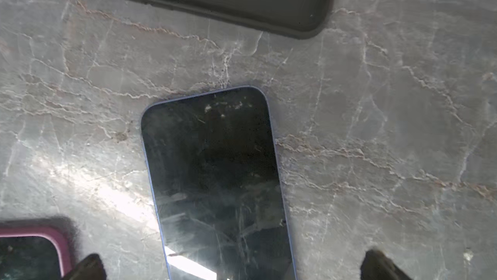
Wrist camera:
A curtain drawn across the picture starting from the left side would cover which first, the pink-edged phone at (0, 279) or the blue-edged phone at (213, 179)?
the pink-edged phone
In this frame rotated by 180 degrees, is the blue-edged phone at (213, 179) to the left or right of the pink-edged phone at (0, 279)?
left
